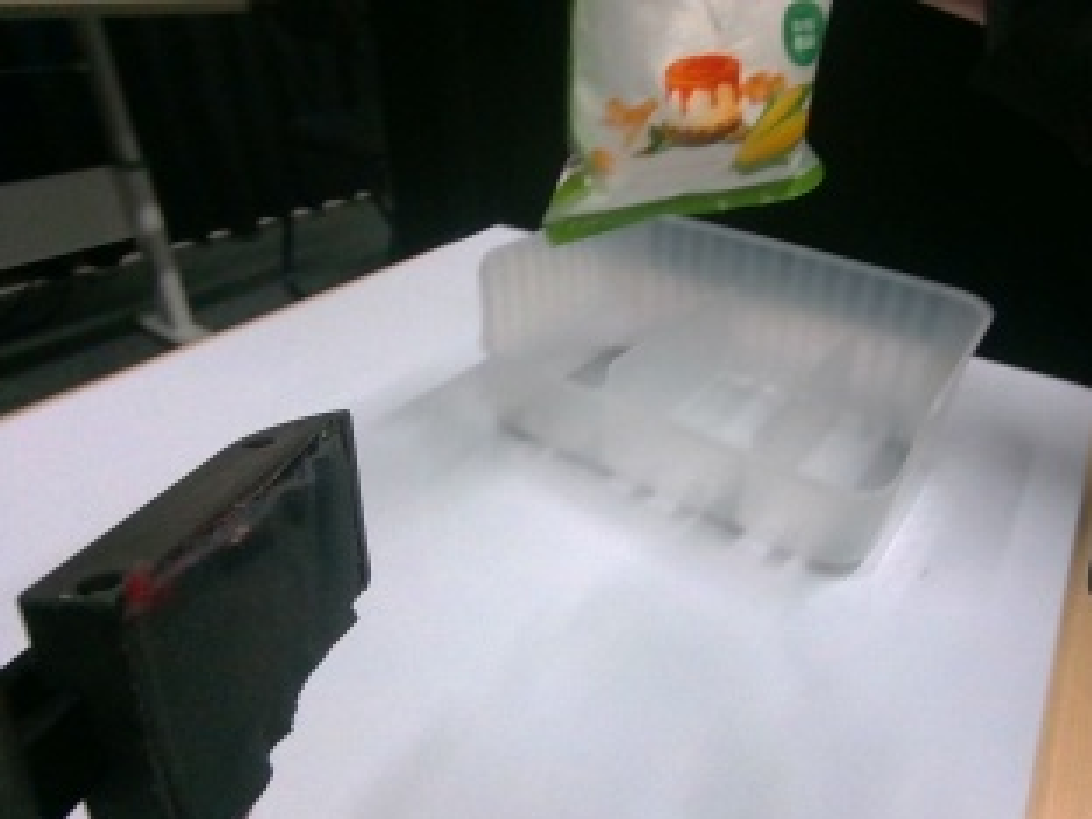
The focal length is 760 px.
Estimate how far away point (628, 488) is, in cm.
38.5
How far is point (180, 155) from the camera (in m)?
2.15
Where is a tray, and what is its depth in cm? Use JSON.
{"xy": [740, 404], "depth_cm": 45.8}
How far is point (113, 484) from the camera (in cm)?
36.1
